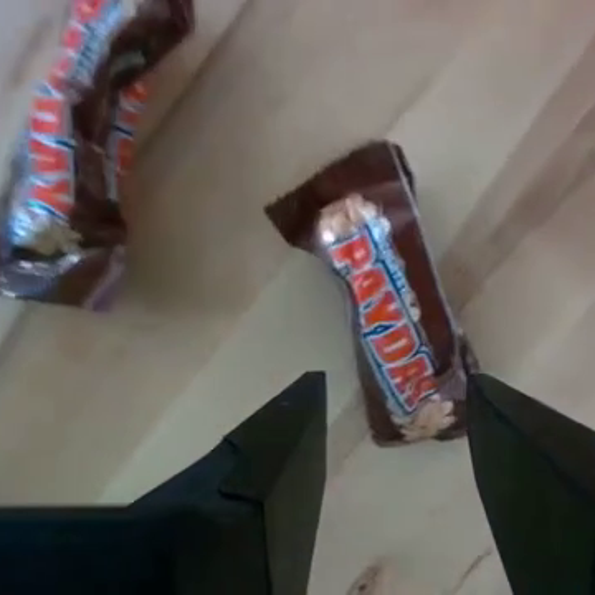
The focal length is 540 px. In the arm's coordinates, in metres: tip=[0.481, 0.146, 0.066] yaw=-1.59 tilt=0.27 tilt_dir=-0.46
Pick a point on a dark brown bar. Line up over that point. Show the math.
Dark brown bar: pixel (379, 281)
Where the gripper would land: (371, 357)
Offset right in the picture: about 0.002 m
Offset up in the picture: about 0.021 m
Picture right, in the arm's axes = (cos(yaw), sin(yaw)) = (cos(-1.59), sin(-1.59)) = (-0.019, -1.000)
Picture up, in the arm's axes = (-sin(yaw), cos(yaw)) = (1.000, -0.019)
Move = offset right * picture right + offset up * picture up = 0.002 * (-0.019, -1.000) + 0.021 * (1.000, -0.019) = (0.021, -0.002) m
Goal = tip + move = (0.481, 0.146) + (0.021, -0.002) = (0.502, 0.144) m
Length of the move = sqrt(0.021^2 + (-0.002)^2) = 0.021 m
Lined up before the move (within 0.02 m)? 0.021 >= 0.02, so no
